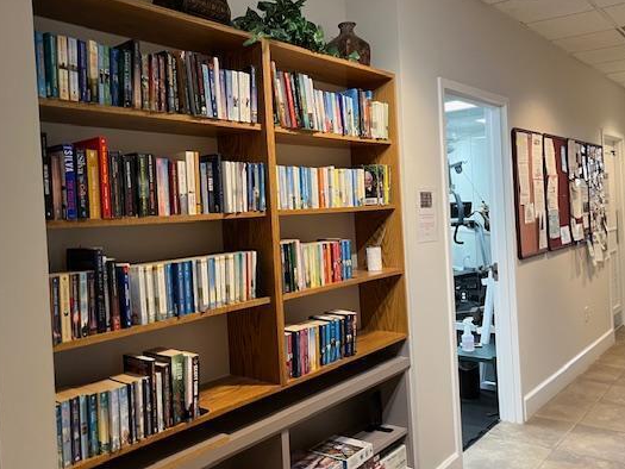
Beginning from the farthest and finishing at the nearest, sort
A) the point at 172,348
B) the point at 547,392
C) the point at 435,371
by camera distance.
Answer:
the point at 547,392 > the point at 435,371 > the point at 172,348

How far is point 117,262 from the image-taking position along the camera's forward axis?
1.75 m

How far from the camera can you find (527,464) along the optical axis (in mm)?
3185

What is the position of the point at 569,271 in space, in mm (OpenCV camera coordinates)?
(2081, 302, 4573)

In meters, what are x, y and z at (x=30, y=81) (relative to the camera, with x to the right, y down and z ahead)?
(-0.67, -0.36, 1.27)

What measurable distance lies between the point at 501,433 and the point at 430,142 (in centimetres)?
199

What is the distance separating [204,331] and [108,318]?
1.94 ft

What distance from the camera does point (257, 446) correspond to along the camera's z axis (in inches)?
82.8

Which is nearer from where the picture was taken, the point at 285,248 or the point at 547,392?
the point at 285,248

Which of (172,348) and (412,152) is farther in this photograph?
(412,152)

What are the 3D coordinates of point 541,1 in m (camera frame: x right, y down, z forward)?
(1.43, -1.46, 3.48)

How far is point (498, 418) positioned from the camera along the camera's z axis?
3.86 m

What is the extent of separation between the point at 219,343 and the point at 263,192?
63cm

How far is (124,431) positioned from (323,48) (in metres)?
1.65

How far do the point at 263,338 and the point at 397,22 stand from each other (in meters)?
1.63

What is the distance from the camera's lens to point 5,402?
4.03 feet

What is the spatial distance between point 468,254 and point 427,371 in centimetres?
283

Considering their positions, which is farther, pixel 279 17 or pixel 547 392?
pixel 547 392

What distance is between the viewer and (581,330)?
4.80m

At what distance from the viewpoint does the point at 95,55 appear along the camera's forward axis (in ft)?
5.02

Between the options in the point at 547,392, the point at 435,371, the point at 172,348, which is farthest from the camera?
the point at 547,392

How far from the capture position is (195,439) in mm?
1828

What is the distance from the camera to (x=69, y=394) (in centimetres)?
149
